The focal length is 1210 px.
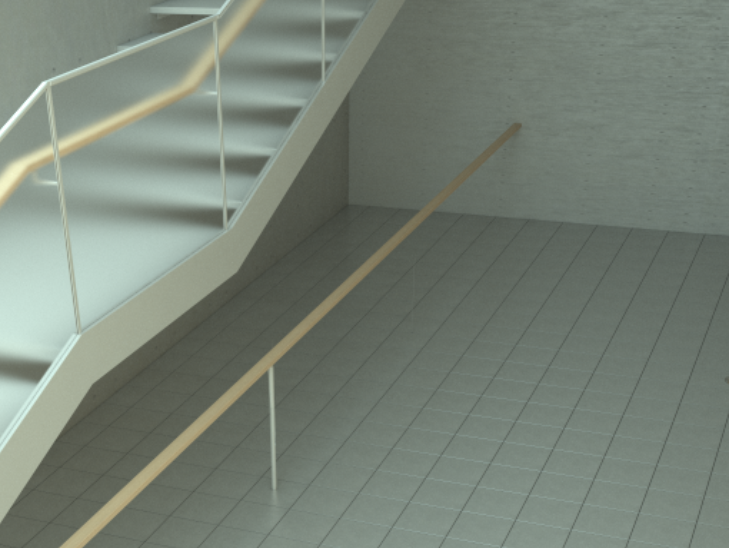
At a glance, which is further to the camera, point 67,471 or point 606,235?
point 606,235

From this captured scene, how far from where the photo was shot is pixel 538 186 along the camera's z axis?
12476mm

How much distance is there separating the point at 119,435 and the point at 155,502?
1002 millimetres

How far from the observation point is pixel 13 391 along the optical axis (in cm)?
493

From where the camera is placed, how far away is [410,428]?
27.1ft

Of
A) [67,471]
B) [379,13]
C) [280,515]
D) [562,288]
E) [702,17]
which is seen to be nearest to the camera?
[280,515]

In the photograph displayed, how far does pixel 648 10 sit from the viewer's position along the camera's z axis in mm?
11751

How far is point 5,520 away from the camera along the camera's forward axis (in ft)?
23.2

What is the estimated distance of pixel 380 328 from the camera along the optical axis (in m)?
9.97

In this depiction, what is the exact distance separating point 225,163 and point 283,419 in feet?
7.52

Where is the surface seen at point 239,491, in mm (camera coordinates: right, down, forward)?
(-753, 1282, 7435)

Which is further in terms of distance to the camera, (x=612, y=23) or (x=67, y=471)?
(x=612, y=23)

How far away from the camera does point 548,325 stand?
10.00 metres

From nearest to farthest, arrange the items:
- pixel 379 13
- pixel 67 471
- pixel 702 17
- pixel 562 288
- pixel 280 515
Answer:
pixel 280 515 < pixel 67 471 < pixel 379 13 < pixel 562 288 < pixel 702 17

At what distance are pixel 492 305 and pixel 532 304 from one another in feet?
1.06

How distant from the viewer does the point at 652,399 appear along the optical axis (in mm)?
8682

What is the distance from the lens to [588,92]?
12.1 m

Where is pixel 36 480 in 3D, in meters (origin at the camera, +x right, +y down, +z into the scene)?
(-2.07, 1.23, 7.57)

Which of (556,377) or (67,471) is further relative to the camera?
(556,377)

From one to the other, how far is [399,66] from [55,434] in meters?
7.96

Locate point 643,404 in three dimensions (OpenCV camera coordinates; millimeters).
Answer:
(1904, 885, 8623)

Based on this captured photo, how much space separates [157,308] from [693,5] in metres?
7.06

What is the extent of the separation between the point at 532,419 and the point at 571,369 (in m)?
0.91
